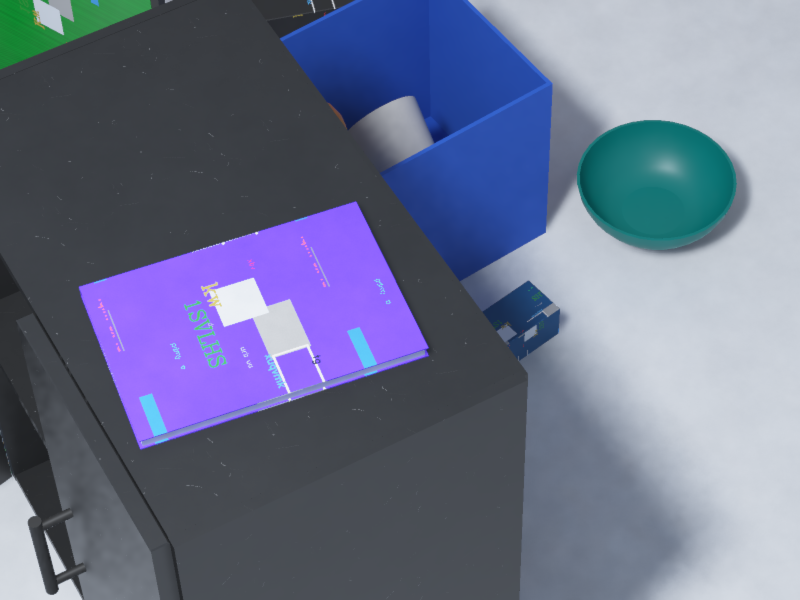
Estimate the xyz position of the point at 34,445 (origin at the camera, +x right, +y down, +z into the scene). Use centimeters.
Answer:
(-33.9, 13.5, 219.0)

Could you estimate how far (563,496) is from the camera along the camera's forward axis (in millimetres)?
2192

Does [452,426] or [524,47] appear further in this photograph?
[524,47]

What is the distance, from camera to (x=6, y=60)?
88.07 inches

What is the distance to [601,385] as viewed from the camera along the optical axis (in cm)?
226.9

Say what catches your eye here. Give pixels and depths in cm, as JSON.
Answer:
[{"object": "book", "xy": [251, 324], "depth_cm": 166.6}]

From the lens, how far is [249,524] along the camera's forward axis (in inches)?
62.68

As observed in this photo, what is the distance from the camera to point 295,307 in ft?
5.494

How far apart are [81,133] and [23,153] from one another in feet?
0.153

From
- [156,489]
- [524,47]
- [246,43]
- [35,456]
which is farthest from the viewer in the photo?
[524,47]

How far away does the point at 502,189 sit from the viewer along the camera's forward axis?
2.284 m

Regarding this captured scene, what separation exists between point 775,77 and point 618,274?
1.054ft

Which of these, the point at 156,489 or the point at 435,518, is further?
the point at 435,518

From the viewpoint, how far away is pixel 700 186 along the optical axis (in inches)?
94.60

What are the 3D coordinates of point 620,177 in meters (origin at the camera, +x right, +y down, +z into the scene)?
(0.226, -0.125, 2.416)

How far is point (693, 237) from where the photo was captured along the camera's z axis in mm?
2317

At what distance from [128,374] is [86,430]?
0.049m

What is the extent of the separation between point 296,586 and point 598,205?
81.3 cm
